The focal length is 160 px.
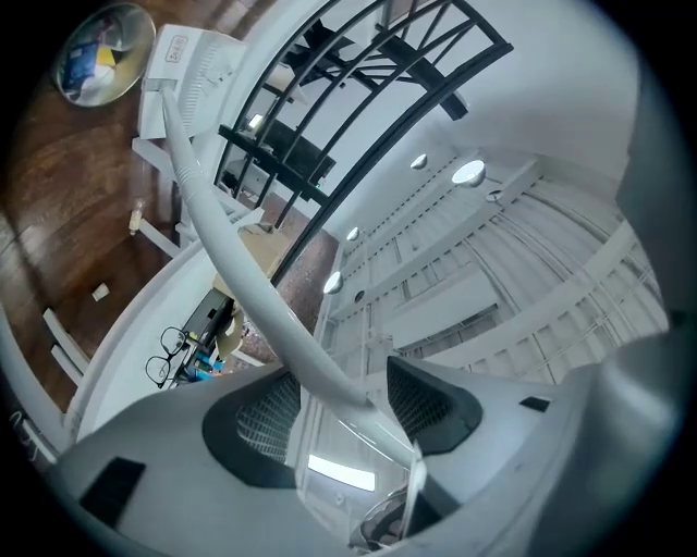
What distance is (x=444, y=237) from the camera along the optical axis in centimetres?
253.9

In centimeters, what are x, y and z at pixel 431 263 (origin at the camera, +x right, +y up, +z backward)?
(155.5, 23.5, -286.5)

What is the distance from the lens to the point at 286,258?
3.848 feet

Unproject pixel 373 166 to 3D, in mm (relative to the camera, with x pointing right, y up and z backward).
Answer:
(129, 571, -761)

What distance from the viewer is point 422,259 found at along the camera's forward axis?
288.3 cm

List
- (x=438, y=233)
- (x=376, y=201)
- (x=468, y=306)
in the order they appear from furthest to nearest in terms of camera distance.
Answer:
1. (x=376, y=201)
2. (x=438, y=233)
3. (x=468, y=306)

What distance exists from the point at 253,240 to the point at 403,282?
3149 mm

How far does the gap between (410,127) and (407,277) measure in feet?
9.295

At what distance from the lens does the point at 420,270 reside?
301.1 cm

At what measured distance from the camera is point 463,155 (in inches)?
144.48

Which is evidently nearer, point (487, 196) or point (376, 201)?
point (487, 196)

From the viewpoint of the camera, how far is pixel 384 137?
0.656 metres

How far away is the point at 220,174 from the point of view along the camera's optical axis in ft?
2.777

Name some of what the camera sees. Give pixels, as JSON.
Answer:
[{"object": "dustpan handle", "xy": [234, 271]}, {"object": "trash can", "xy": [100, 52]}]

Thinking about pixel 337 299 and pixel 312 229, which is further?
pixel 337 299

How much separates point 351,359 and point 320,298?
200.7cm

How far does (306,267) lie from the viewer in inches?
191.41

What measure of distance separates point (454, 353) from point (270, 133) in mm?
7136
